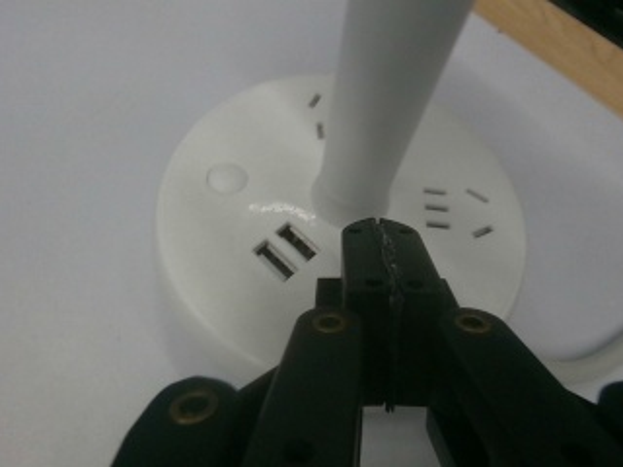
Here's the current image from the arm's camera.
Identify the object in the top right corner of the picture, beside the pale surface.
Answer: It is a light brown strip that looks like wood.
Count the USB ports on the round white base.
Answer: Two.
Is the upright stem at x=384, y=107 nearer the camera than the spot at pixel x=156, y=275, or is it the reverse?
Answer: the upright stem at x=384, y=107
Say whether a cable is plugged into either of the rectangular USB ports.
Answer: No, neither one.
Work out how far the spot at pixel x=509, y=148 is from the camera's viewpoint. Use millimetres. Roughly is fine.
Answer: 189 millimeters
